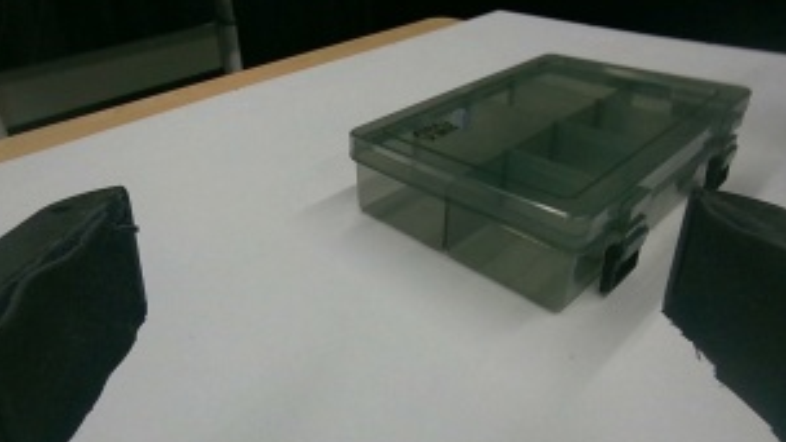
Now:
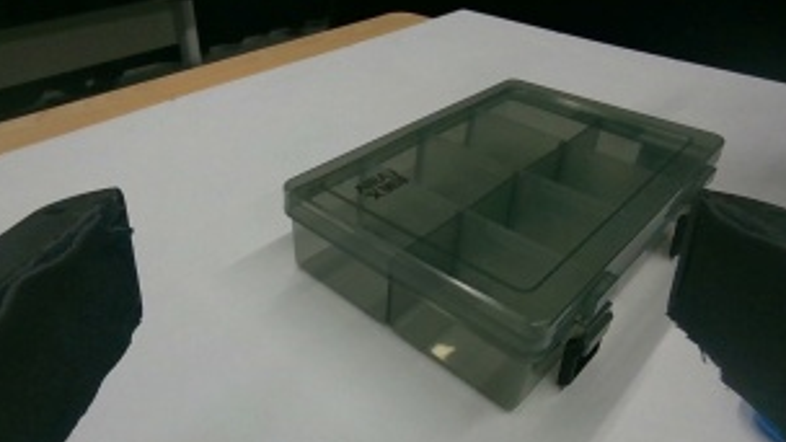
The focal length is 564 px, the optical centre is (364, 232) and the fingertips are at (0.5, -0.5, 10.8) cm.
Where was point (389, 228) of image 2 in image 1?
[447, 161]
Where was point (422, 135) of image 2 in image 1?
[470, 97]
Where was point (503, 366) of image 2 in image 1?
[551, 277]
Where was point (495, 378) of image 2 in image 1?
[543, 288]
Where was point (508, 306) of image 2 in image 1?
[553, 206]
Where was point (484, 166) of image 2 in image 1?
[527, 118]
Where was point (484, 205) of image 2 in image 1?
[528, 146]
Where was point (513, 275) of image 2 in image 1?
[556, 188]
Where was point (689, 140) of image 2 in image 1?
[715, 93]
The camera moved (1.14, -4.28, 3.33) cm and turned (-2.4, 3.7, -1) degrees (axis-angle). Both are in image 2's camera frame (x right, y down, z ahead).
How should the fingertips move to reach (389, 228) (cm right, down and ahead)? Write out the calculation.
Match in image 1: (447, 161)
Lens distortion: small
Without the rotation = (447, 161) rotated by (2.4, -3.7, 1) degrees = (412, 139)
Parallax in y = 139 - 228 = -89 px
Pixels from centre = 139 - 232 = -93 px
Depth = (focal length × move down - pixels from centre × move ahead) / parallax = (564 × (-4.28) - (-93) × 3.33) / (-89) = (-2413.92 - (-309.69)) / (-89) = -2104.23 / (-89) = 23.6 cm
Right of the camera = (x - centre x) × depth / focal length = (389 - 364) × 23.6 / 564 = 1.0 cm
Down from the camera = (y - centre y) × depth / focal length = (228 - 232) × 23.6 / 564 = -0.2 cm
From the fingertips = (right, down, depth) - fingertips = (1.0, -0.2, 23.6) - (0.5, -0.5, 10.8) = (0.5, 0.3, 12.8) cm
Between the fingers? no
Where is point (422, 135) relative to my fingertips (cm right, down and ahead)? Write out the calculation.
Match in image 1: (470, 97)
Lens distortion: small
Without the rotation = (470, 97) rotated by (2.4, -3.7, 1) degrees = (436, 75)
Parallax in y = 75 - 135 = -60 px
Pixels from centre = 75 - 232 = -157 px
Depth = (focal length × move down - pixels from centre × move ahead) / parallax = (564 × (-4.28) - (-157) × 3.33) / (-60) = (-2413.92 - (-522.81)) / (-60) = -1891.11 / (-60) = 31.5 cm
Right of the camera = (x - centre x) × depth / focal length = (422 - 364) × 31.5 / 564 = 3.2 cm
Down from the camera = (y - centre y) × depth / focal length = (135 - 232) × 31.5 / 564 = -5.4 cm
From the fingertips = (right, down, depth) - fingertips = (3.2, -5.4, 31.5) - (0.5, -0.5, 10.8) = (2.7, -4.9, 20.7) cm
Between the fingers? no
